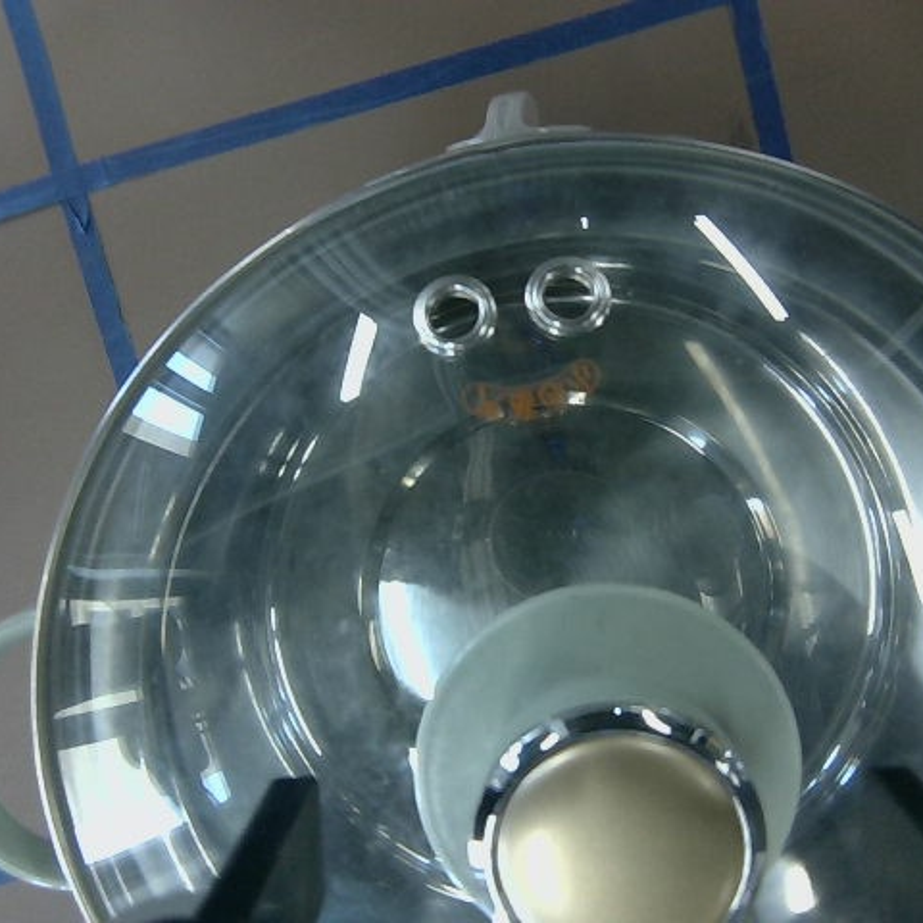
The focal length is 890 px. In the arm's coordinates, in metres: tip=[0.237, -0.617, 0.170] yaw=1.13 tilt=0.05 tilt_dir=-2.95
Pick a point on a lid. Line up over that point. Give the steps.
Lid: at (900, 514)
Going straight down, the gripper lands at: (585, 789)
Offset right in the picture ≈ 0.085 m
Offset up in the picture ≈ 0.041 m
Picture right, in the arm's axes = (cos(yaw), sin(yaw)) = (cos(1.13), sin(1.13)) = (0.427, 0.904)
Picture up, in the arm's axes = (-sin(yaw), cos(yaw)) = (-0.904, 0.427)
Move = offset right × picture right + offset up × picture up = 0.085 × (0.427, 0.904) + 0.041 × (-0.904, 0.427) = (-0.001, 0.094) m
Goal = tip + move = (0.237, -0.617) + (-0.001, 0.094) = (0.236, -0.523) m
Length of the move = √((-0.001)² + 0.094²) = 0.094 m
Lined up before moving (within 0.02 m)? 0.094 ≥ 0.02, so no
